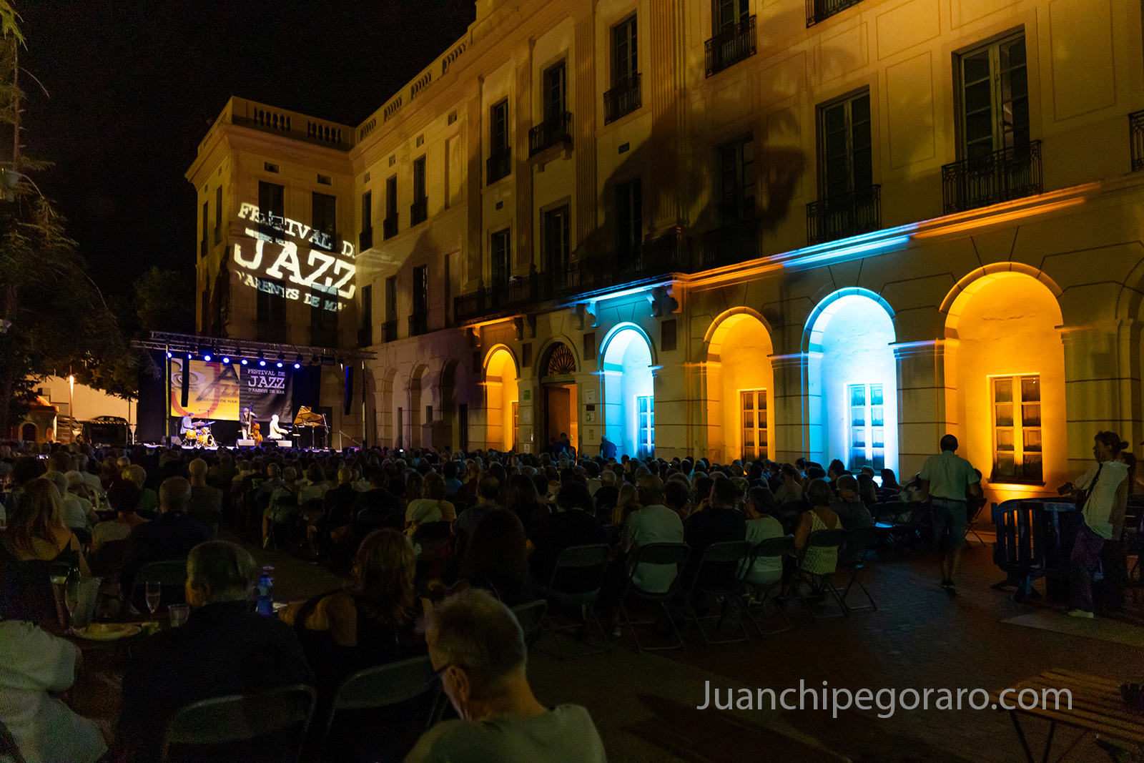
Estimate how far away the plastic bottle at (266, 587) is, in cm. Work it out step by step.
Opposite edges: (265, 565), (264, 615)
Actual span ≈ 27.7 cm
Span in pixels = √((265 − 264)² + (615 − 565)²) = 50 px
Focal length ≈ 710 px
Depth = focal length × actual span / span in pixels = 710 × 27.7 / 50 = 393.3 cm
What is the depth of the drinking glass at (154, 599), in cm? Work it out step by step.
Opposite edges: (153, 581), (153, 614)
Actual span ≈ 17.7 cm
Span in pixels = 614 − 581 = 33 px
Depth = focal length × actual span / span in pixels = 710 × 17.7 / 33 = 380.8 cm
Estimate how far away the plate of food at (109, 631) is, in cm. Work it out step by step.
Opposite edges: (68, 630), (141, 631)
Actual span ≈ 36.2 cm
Span in pixels = √((141 − 68)² + (631 − 630)²) = 73 px
Depth = focal length × actual span / span in pixels = 710 × 36.2 / 73 = 352.1 cm
